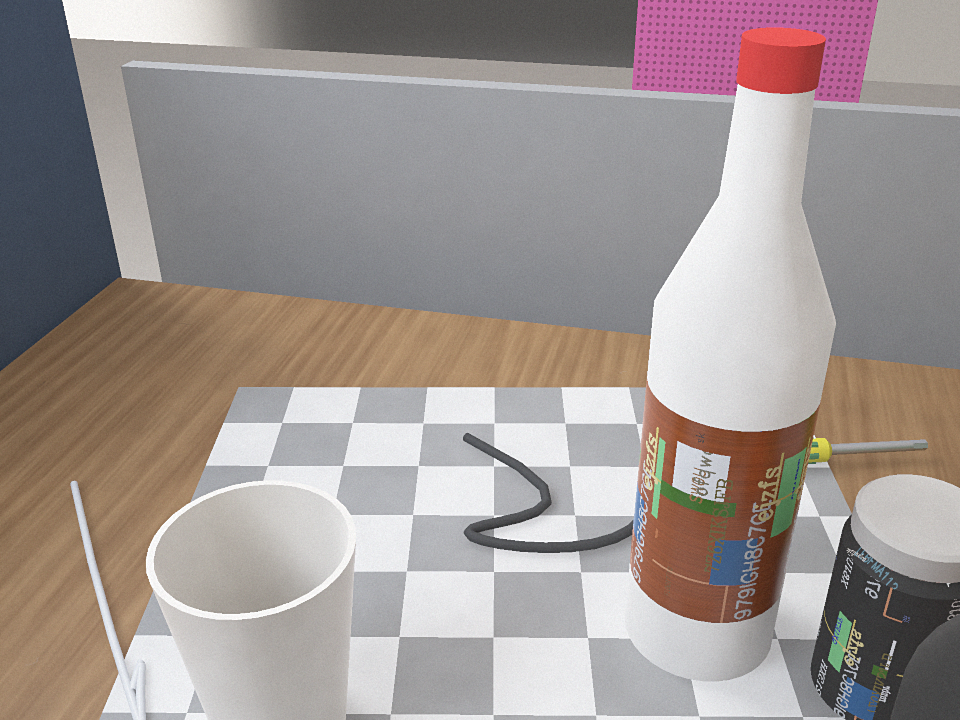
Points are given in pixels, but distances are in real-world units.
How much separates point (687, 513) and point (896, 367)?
14.90 inches

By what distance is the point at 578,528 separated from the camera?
0.585m

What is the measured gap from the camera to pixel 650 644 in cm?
49.2

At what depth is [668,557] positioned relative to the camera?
45.8 cm

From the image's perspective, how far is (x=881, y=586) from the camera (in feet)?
1.364

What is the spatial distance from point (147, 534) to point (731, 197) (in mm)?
393

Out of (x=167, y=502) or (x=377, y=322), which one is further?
(x=377, y=322)

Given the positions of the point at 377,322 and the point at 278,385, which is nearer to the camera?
the point at 278,385

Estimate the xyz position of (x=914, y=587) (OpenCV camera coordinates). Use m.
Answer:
(0.180, 0.094, 0.409)

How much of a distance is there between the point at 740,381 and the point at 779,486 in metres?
0.061

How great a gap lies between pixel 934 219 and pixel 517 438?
1.251 ft

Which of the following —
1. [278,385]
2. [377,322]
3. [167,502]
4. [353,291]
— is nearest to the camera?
[167,502]

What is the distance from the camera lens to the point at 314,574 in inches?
18.05

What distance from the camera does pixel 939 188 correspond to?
2.481 ft

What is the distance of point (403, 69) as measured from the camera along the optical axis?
4696 millimetres

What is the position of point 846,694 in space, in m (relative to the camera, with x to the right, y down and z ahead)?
(0.168, 0.154, 0.453)

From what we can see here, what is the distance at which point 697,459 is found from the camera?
424 mm

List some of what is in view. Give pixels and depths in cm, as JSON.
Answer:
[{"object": "cup", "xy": [255, 572], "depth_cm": 46.1}]
